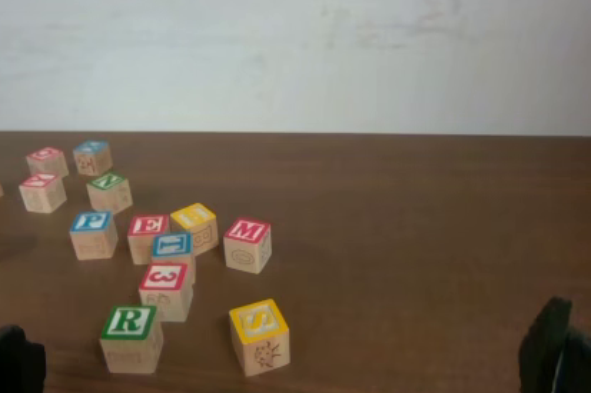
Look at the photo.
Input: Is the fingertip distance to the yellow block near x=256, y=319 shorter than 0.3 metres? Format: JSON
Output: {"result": true}
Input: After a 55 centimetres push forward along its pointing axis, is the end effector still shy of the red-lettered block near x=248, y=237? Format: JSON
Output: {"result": false}
